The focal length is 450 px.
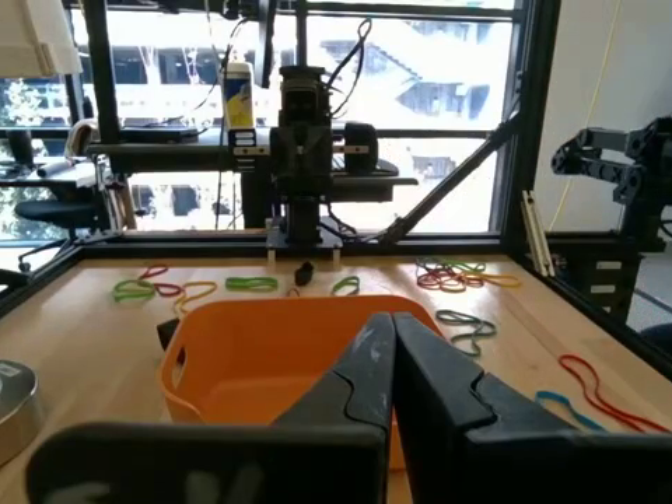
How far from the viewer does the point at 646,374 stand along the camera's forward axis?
0.430 m

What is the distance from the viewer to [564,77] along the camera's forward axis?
2.346 m

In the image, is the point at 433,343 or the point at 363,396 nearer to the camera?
the point at 363,396

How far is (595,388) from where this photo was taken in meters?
0.409

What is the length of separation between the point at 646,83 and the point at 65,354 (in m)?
2.878

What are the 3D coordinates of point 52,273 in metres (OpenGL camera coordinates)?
(-0.406, -0.031, -0.645)

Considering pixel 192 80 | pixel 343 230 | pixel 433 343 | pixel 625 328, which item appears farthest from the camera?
pixel 192 80

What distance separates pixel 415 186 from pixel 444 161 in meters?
2.340

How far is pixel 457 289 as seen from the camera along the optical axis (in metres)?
0.627

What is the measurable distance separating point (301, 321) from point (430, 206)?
416mm

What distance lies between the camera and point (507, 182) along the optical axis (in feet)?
2.415

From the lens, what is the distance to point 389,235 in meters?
0.767

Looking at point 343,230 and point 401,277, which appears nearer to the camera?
point 401,277

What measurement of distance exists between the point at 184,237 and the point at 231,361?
0.442 m

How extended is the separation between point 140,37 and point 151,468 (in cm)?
308.9

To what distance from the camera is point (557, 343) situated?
1.602 feet

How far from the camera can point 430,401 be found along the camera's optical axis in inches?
2.85

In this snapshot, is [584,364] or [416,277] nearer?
[584,364]

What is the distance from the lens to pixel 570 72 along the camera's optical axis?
7.673 ft

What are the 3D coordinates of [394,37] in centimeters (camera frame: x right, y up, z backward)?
(38.3, 141.4, -298.4)

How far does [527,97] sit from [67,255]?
748mm

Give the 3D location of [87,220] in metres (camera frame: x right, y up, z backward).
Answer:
(-1.276, 0.162, -2.323)

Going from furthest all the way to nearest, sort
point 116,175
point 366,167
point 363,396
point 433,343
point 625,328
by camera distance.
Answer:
1. point 116,175
2. point 366,167
3. point 625,328
4. point 433,343
5. point 363,396
